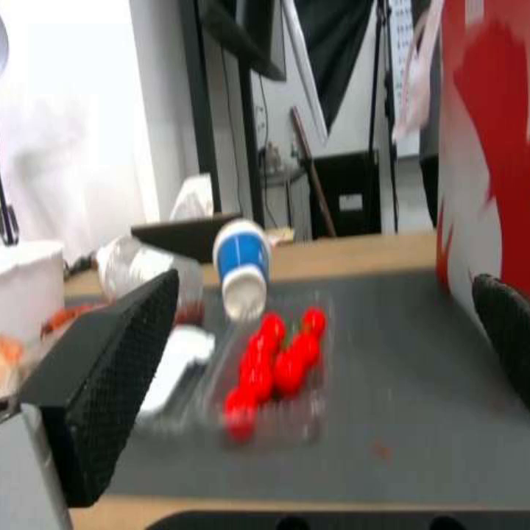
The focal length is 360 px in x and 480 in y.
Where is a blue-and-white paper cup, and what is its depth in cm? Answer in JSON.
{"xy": [242, 247], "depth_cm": 52.1}
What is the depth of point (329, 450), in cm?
26.0
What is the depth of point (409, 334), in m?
0.392
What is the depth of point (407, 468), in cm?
23.6
